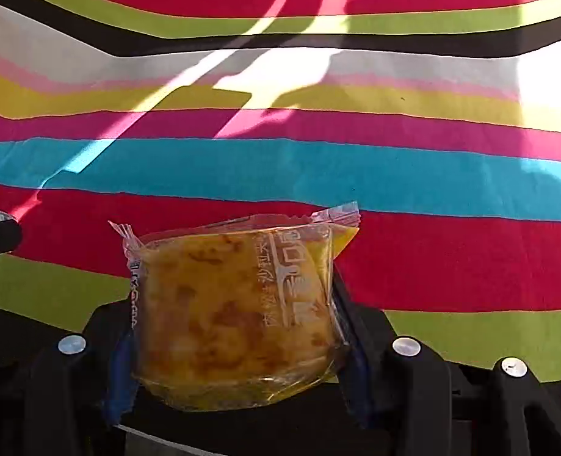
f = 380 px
Work out how far the surface at (483, 163) is from the surface at (60, 160). (Unit: centimeters) No need to be exact. Write numbers in words.

Thirty-five centimetres.

Which is nearer in depth, the surface at (60, 160) or the surface at (466, 341)?

The surface at (466, 341).

how far away is the surface at (69, 379) from the camera in this shot
(Unit: centimeters) No need to be exact. Write numbers in words.

Seven centimetres.

